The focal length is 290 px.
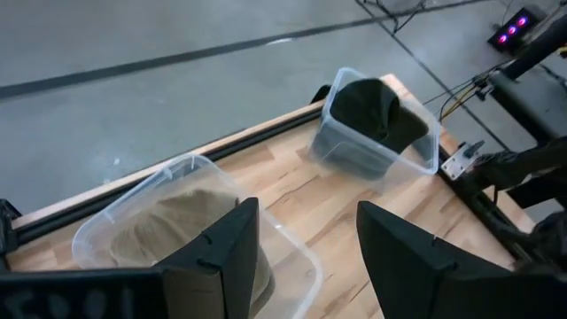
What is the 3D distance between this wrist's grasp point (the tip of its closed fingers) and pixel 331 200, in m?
0.575

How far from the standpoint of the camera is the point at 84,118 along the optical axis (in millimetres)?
1355

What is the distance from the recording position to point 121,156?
1.318 meters

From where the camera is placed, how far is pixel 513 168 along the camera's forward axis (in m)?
0.623

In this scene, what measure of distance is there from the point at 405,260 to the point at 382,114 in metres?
0.621

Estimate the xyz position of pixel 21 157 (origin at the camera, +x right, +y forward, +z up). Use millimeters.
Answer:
(-1086, 1166, 19)

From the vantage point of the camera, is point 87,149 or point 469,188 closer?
point 469,188

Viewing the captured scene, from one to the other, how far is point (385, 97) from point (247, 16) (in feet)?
6.791

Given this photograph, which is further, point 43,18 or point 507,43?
point 507,43

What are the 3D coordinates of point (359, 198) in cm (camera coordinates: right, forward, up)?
(18.0, 70.6, -9.1)

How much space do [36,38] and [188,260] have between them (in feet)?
6.746

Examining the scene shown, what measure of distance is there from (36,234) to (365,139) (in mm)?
597

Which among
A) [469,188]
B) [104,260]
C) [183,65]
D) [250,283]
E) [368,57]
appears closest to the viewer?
[250,283]

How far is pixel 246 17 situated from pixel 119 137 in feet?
5.045

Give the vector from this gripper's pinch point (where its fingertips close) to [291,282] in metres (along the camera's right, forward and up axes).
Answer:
(-0.001, 0.420, -0.204)

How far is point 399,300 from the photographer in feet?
0.250

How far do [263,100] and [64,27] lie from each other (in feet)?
3.942

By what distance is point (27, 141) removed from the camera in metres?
1.208

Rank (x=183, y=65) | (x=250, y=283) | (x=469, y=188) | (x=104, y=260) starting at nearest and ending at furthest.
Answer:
(x=250, y=283) < (x=104, y=260) < (x=469, y=188) < (x=183, y=65)

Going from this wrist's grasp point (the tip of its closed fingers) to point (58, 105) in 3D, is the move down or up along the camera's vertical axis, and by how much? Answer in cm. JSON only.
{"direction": "up", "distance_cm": 28.9}

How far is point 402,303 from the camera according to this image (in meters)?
0.074

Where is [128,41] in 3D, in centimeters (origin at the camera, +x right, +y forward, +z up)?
(-96.3, 173.2, 73.6)

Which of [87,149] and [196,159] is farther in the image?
[87,149]

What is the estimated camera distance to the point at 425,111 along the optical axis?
2.674 feet

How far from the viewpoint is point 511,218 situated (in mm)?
863

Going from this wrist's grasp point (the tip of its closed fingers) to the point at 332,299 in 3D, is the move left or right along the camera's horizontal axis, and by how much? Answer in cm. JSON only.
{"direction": "right", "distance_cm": 7.8}

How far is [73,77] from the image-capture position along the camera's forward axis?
1.455 meters
